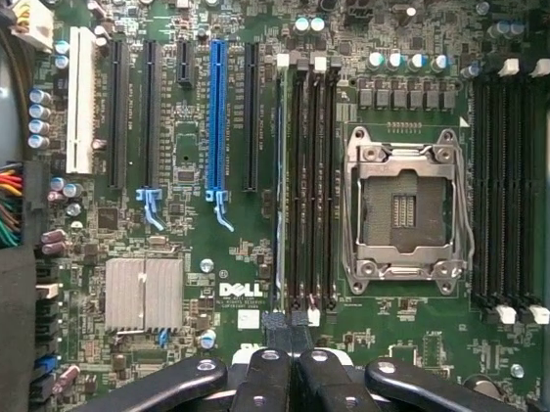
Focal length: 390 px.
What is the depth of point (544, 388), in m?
0.241
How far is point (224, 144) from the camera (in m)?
0.238
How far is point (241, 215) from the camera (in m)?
0.240
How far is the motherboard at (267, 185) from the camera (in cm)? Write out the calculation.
True span ~ 30.7 cm
Edges: (50, 186), (543, 184)
Span in pixels = sqrt((543 - 50)**2 + (186 - 184)**2) = 493 px
Depth = focal length * true span / span in pixels = 390 * 30.7 / 493 = 24.3 cm
